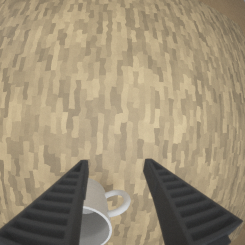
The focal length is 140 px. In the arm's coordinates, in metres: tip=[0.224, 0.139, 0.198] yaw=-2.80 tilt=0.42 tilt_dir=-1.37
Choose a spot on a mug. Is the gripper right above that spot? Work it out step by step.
Mug: at (94, 221)
Going straight down, the gripper lands at: (104, 146)
Gap right in the picture ≈ -0.021 m
Gap up in the picture ≈ -0.133 m
Picture right, in the arm's axes = (cos(yaw), sin(yaw)) = (cos(-2.80), sin(-2.80)) = (-0.942, -0.335)
Picture up, in the arm's axes = (-sin(yaw), cos(yaw)) = (0.335, -0.942)
Move = gap right * picture right + gap up * picture up = -0.021 * (-0.942, -0.335) + (-0.133) * (0.335, -0.942) = (-0.025, 0.132) m
Target = tip + move = (0.224, 0.139) + (-0.025, 0.132) = (0.199, 0.271) m
Length of the move = sqrt((-0.025)^2 + 0.132^2) = 0.134 m
Lined up (within 0.02 m)? 0.134 >= 0.02, so no
